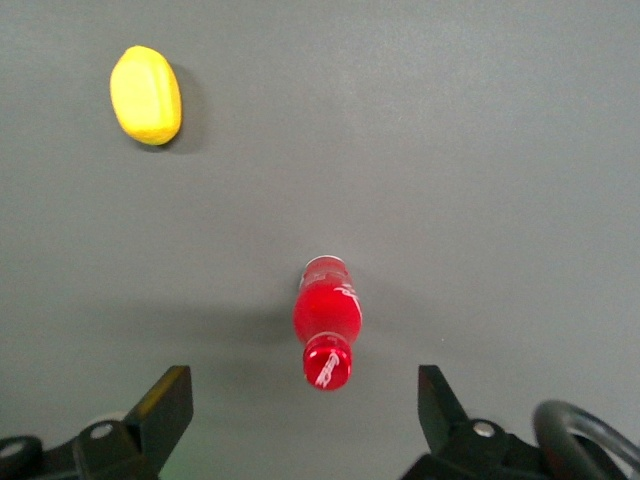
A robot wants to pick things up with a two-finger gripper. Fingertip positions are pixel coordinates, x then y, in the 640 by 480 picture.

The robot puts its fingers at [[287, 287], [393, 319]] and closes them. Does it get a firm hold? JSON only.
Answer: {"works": false, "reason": "misses"}

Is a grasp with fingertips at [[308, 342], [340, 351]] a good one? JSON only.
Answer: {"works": false, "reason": "too_narrow"}

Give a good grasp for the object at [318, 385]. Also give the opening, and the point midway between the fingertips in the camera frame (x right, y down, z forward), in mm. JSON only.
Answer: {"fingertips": [[286, 346], [367, 342]], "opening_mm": 50, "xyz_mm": [1, 64, 236]}

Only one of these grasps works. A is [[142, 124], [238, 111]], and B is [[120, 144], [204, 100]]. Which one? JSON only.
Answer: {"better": "B", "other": "finger_hits_object"}

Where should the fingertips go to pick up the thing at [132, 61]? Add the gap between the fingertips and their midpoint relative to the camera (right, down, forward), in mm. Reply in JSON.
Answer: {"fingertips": [[106, 110], [202, 89]], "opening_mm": 89, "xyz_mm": [-154, -127, 346]}

